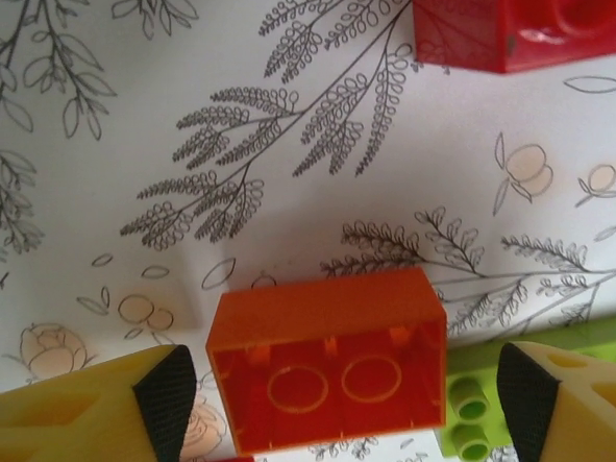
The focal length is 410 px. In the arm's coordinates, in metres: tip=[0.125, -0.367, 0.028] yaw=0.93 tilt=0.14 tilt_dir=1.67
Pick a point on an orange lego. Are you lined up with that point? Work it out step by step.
Orange lego: at (328, 362)
Spot straight below the gripper: (344, 361)
Gap right in the picture ≈ -0.004 m
Gap up in the picture ≈ 0.006 m
Picture right, in the arm's axes = (cos(yaw), sin(yaw)) = (cos(0.93), sin(0.93)) = (0.598, 0.802)
Picture up, in the arm's axes = (-sin(yaw), cos(yaw)) = (-0.802, 0.598)
Move = gap right · picture right + gap up · picture up = -0.004 · (0.598, 0.802) + 0.006 · (-0.802, 0.598) = (-0.007, 0.000) m
Goal = tip + move = (0.125, -0.367) + (-0.007, 0.000) = (0.118, -0.367) m
Distance to move = √((-0.007)² + 0.000²) = 0.007 m
Lined up (within 0.02 m)? 0.007 < 0.02, so yes
